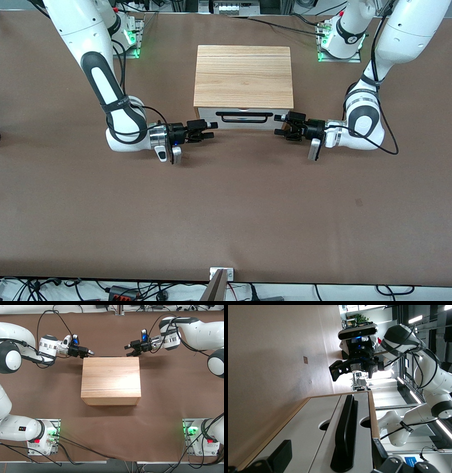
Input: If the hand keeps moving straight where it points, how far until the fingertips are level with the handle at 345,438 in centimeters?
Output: 1.4 cm.
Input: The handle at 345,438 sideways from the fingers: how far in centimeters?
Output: Right: 1.6 cm.
